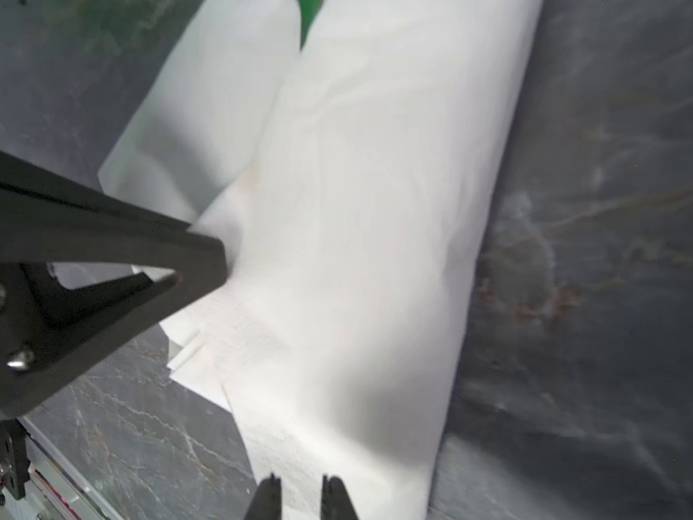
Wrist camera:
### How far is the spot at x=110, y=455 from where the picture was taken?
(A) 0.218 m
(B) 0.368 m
(A) 0.218 m

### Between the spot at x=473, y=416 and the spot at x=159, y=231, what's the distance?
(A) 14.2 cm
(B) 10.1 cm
(B) 10.1 cm

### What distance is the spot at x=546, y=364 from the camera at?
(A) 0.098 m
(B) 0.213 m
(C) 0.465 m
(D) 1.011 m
(A) 0.098 m

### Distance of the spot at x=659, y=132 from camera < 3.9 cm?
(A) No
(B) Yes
(A) No

